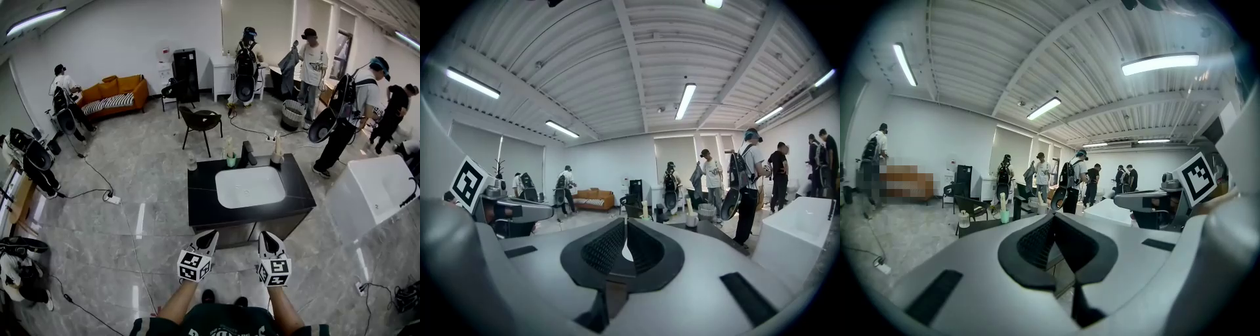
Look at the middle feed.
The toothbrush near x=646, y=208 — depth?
2.4 ft.

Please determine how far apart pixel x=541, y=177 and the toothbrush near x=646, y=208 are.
13.8 ft.

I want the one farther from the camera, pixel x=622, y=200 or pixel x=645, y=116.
Pixel x=622, y=200.

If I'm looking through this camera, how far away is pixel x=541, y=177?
10.1 ft.

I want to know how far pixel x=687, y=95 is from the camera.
4.7 ft.

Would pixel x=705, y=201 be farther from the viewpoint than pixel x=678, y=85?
Yep.

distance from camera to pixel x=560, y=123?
8.3 ft.

